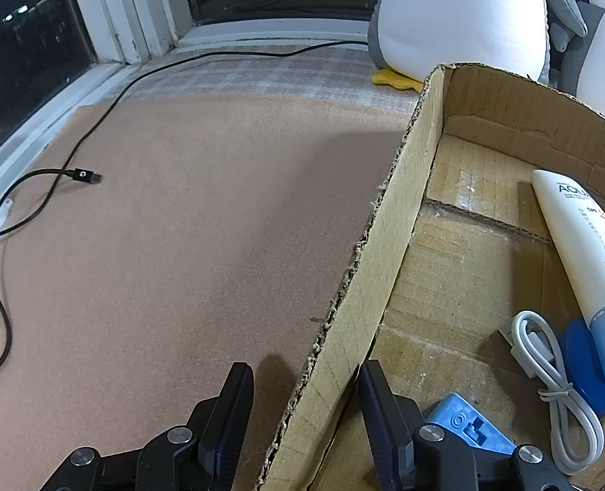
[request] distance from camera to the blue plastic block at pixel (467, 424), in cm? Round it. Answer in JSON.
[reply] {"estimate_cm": 10}
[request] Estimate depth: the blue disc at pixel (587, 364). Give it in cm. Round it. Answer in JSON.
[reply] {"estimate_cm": 9}
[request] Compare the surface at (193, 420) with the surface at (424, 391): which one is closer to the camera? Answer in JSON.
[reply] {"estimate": "surface at (193, 420)"}
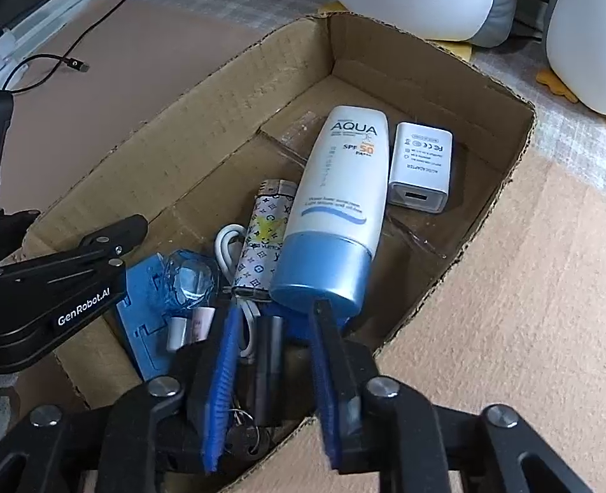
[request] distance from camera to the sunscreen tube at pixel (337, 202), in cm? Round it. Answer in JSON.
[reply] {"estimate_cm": 19}
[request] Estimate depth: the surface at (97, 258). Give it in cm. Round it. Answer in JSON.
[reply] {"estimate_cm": 18}
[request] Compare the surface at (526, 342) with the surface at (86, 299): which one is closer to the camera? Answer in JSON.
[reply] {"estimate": "surface at (86, 299)"}
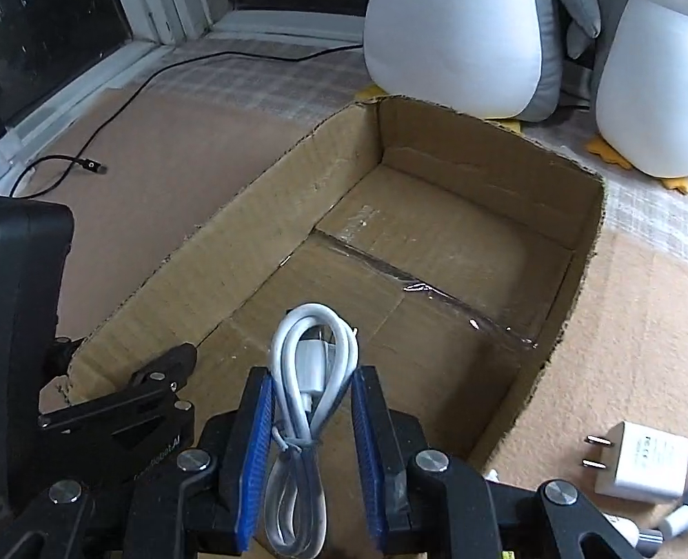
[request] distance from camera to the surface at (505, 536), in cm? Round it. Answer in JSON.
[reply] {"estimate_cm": 7}
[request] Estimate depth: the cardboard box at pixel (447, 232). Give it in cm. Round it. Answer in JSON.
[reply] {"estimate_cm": 27}
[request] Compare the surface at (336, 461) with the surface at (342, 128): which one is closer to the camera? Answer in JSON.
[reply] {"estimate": "surface at (336, 461)"}
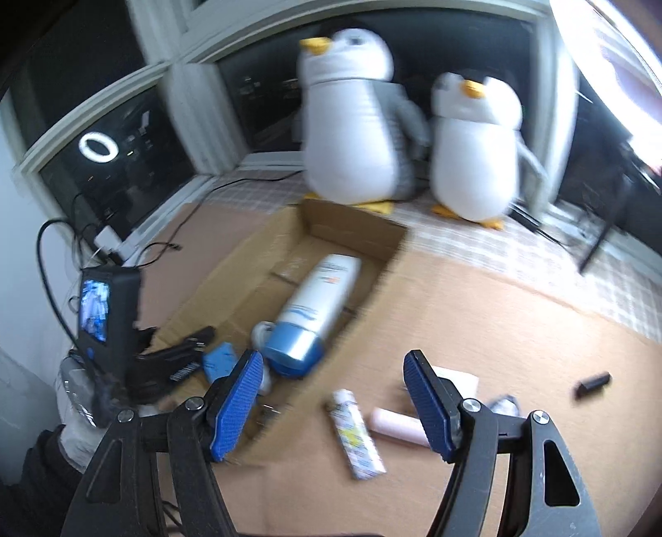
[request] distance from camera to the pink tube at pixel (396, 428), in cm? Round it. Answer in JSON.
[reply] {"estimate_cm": 18}
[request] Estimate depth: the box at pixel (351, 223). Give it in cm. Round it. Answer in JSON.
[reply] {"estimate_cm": 30}
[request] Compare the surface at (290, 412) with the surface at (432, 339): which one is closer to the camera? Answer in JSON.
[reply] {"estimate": "surface at (290, 412)"}
